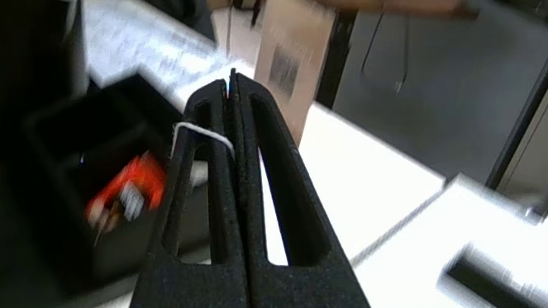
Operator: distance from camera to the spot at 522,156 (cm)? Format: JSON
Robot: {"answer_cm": 155.3}
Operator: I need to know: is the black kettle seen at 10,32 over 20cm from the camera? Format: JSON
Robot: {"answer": true}
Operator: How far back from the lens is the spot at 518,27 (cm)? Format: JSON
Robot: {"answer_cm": 140.6}
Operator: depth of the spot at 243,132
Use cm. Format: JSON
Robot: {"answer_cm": 10.5}
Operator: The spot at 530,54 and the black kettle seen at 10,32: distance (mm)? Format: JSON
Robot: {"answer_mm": 1318}
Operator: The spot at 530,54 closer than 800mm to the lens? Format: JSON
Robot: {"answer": false}
